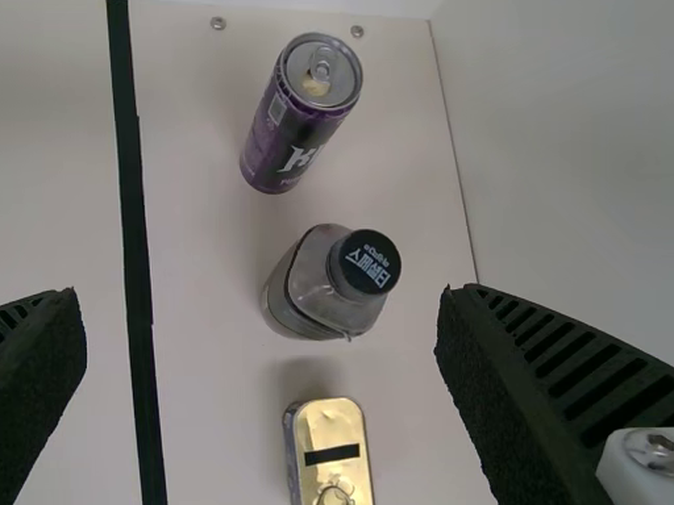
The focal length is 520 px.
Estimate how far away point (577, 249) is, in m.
0.386
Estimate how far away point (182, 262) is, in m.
0.426
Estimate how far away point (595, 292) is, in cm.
37.3
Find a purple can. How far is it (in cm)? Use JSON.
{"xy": [295, 116], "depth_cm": 32.8}
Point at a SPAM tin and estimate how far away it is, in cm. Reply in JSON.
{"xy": [331, 467], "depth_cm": 37.9}
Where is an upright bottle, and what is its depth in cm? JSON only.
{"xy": [331, 283], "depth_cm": 29.8}
